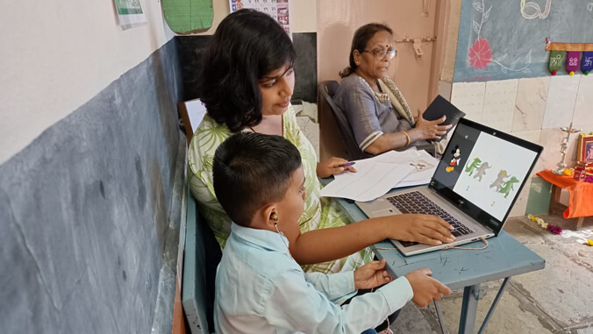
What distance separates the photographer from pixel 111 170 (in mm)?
451

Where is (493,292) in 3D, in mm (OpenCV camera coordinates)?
(1044, 665, 2062)

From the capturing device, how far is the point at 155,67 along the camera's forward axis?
1.04m

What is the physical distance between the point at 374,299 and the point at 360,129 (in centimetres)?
128

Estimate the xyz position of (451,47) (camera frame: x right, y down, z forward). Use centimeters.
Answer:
(103, -79, 258)

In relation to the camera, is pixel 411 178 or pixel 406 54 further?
pixel 406 54

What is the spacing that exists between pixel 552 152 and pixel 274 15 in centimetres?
226

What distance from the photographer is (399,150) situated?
2.05 m

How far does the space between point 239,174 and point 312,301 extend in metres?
0.29

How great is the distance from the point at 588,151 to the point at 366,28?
1993 millimetres

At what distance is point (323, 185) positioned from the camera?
140 cm

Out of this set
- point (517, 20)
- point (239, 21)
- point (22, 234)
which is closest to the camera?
point (22, 234)

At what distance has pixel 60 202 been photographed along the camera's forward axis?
30 cm

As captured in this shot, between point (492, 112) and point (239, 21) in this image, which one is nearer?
point (239, 21)

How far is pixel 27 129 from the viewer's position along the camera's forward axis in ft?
0.86

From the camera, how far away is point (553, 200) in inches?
115

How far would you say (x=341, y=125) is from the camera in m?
2.20

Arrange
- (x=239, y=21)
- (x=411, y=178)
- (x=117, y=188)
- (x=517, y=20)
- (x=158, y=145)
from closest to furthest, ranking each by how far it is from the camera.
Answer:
(x=117, y=188), (x=158, y=145), (x=239, y=21), (x=411, y=178), (x=517, y=20)

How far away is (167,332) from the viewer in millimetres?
595

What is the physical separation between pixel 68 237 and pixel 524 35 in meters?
2.98

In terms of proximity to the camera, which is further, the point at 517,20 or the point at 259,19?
the point at 517,20

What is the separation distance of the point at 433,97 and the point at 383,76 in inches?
32.4

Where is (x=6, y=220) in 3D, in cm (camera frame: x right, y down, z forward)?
(-17, 3, 22)
